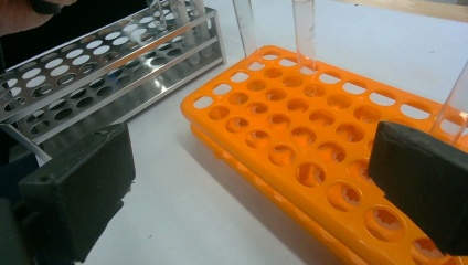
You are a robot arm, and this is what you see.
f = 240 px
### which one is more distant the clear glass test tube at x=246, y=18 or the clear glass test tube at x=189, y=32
the clear glass test tube at x=189, y=32

